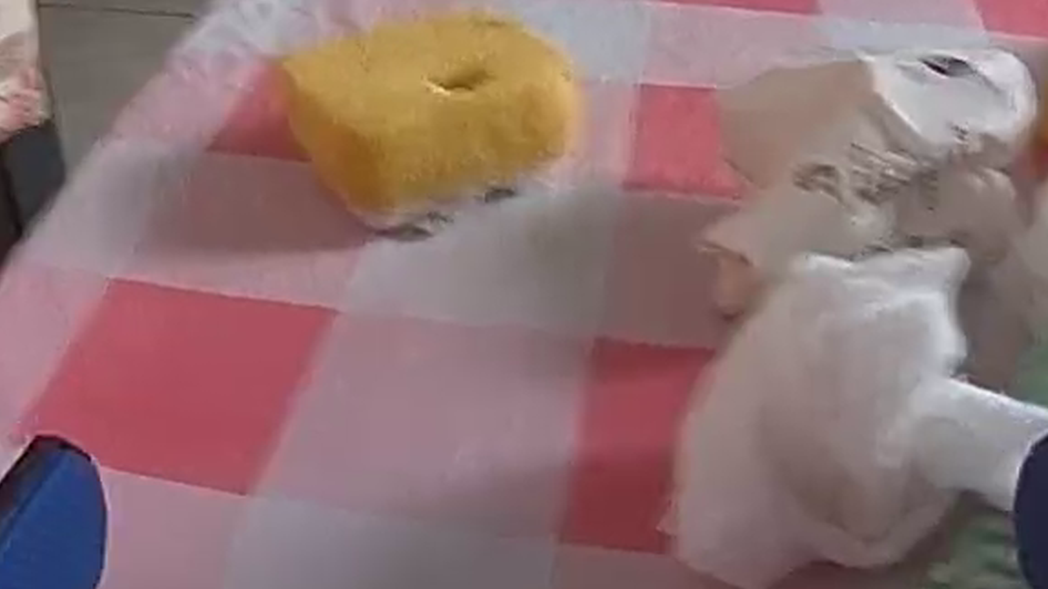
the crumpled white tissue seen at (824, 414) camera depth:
17 centimeters.
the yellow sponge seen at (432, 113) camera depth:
26 centimeters.
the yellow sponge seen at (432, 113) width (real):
7 centimeters.
